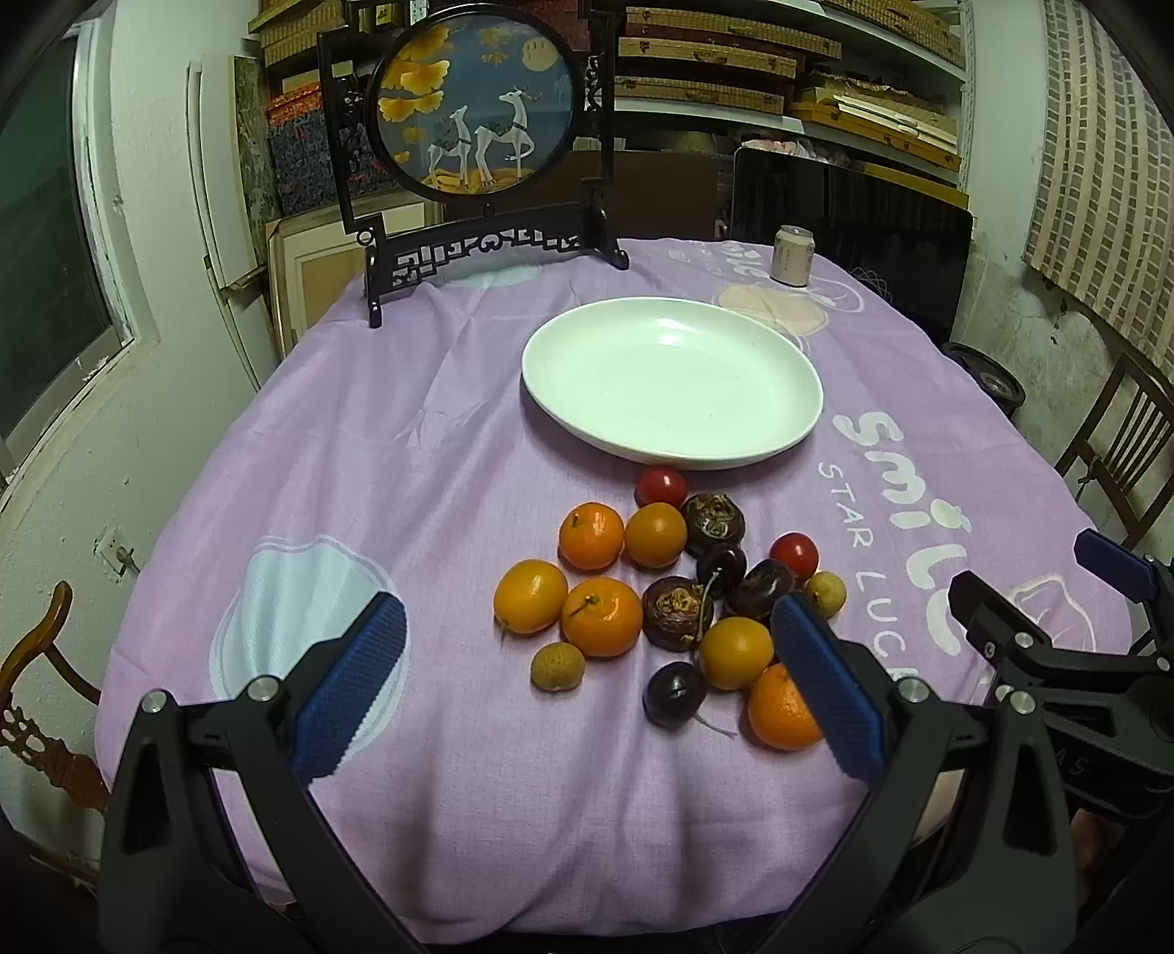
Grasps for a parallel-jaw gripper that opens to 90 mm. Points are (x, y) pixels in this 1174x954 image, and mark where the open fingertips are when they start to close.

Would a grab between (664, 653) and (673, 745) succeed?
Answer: Yes

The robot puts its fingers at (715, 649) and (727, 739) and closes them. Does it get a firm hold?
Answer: No

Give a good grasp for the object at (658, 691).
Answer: [[628, 677], [718, 718]]

